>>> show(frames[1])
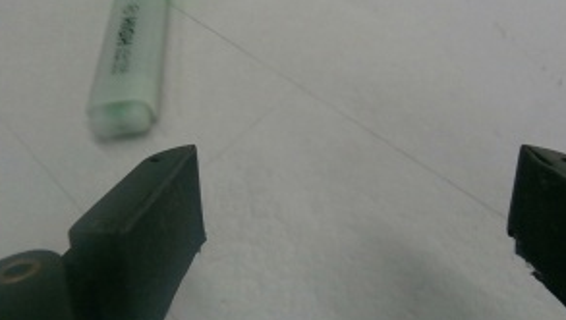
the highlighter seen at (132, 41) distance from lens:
180 millimetres
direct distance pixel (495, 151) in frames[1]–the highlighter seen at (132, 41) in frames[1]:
153 millimetres
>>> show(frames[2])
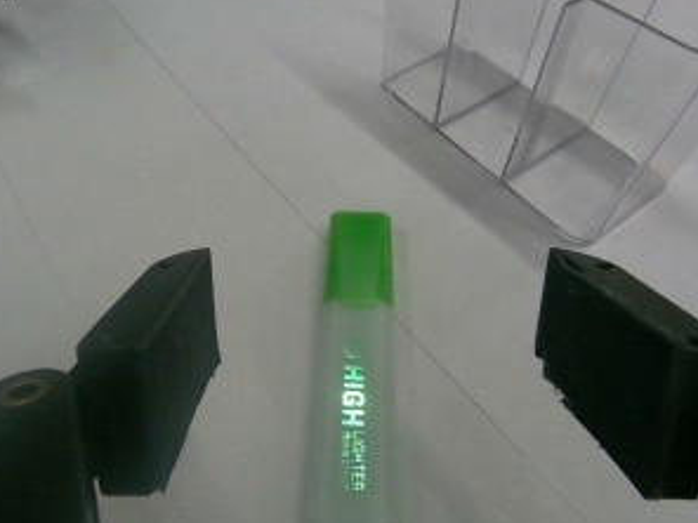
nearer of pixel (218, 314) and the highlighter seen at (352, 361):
the highlighter seen at (352, 361)
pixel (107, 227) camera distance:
206 millimetres
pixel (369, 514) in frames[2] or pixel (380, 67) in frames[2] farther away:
pixel (380, 67) in frames[2]
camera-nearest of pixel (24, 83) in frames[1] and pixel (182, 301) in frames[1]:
pixel (182, 301) in frames[1]
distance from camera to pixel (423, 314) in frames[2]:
186 millimetres
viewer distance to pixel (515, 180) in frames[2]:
221 millimetres
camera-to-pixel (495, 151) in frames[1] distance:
151 millimetres
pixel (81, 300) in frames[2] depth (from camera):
187 millimetres
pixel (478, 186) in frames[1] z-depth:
144 millimetres
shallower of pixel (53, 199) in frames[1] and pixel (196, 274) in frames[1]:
pixel (196, 274) in frames[1]
